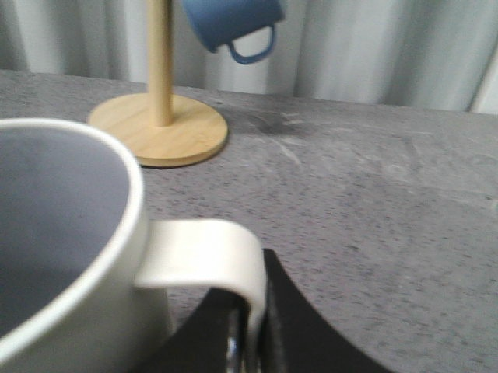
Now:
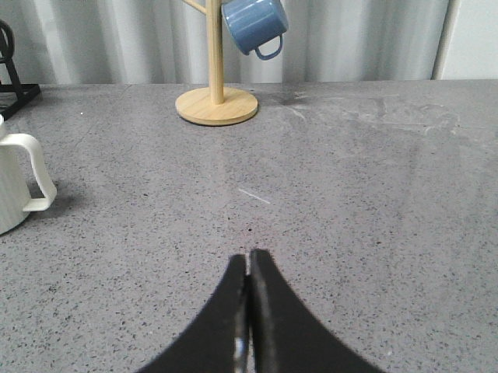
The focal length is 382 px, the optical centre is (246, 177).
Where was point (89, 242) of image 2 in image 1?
out of view
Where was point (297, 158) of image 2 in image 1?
[293, 258]
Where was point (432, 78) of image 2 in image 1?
[468, 109]
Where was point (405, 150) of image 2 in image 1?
[475, 250]
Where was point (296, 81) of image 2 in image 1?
[284, 96]
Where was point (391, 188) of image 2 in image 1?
[481, 358]
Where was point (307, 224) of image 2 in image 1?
out of view
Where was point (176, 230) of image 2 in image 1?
out of view
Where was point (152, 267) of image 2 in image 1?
out of view
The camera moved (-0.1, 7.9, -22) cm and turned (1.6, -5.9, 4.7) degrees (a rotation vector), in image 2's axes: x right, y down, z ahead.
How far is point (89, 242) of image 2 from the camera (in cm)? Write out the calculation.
In image 1: out of view, so can't triangulate
Depth by eye ~ 34.5 cm
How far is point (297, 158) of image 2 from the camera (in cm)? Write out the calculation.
In image 1: (293, 258)
Lens distortion: small
With the camera's turn undone = (293, 258) rotated by (-1.6, 5.9, -4.7) degrees = (341, 265)
Parallax in y = 265 - 158 = 107 px
Pixels from centre = 265 - 177 = 88 px
Depth = (focal length * move down - pixels from centre * move ahead) / parallax = (382 * 7.9 - 88 * (-22)) / 107 = (3017.8 - (-1936)) / 107 = 4953.8 / 107 = 46.3 cm
